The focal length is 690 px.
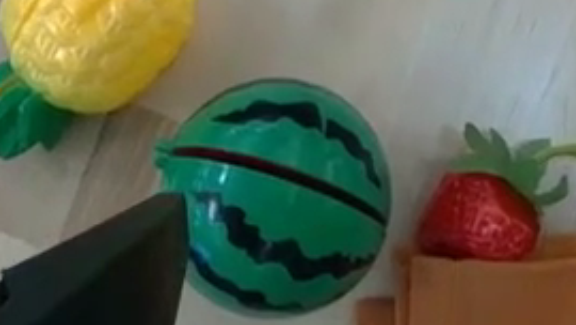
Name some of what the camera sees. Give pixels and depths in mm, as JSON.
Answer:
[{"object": "small strawberry", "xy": [483, 208], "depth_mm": 186}, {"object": "toy watermelon", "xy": [280, 193], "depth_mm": 166}, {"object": "yellow fruit", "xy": [99, 11], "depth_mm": 181}]

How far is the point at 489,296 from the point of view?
194 mm

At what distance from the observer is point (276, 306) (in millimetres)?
174

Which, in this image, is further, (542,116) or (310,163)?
(542,116)

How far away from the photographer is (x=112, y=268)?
8.3cm

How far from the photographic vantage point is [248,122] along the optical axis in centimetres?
17.0

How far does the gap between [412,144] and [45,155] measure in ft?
0.387

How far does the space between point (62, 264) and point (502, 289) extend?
0.143 metres

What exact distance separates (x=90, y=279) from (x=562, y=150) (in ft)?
0.563

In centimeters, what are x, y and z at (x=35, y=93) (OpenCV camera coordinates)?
(-7.1, -2.0, 20.1)

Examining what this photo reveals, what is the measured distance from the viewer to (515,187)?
0.616ft

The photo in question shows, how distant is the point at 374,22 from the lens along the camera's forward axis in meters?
0.217

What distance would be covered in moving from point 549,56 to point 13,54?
158mm

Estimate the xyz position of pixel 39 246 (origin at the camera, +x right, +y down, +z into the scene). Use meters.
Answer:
(-0.079, 0.026, 0.232)

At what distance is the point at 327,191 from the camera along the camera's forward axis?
167 millimetres

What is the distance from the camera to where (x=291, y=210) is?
0.543ft

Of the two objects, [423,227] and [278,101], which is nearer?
[278,101]
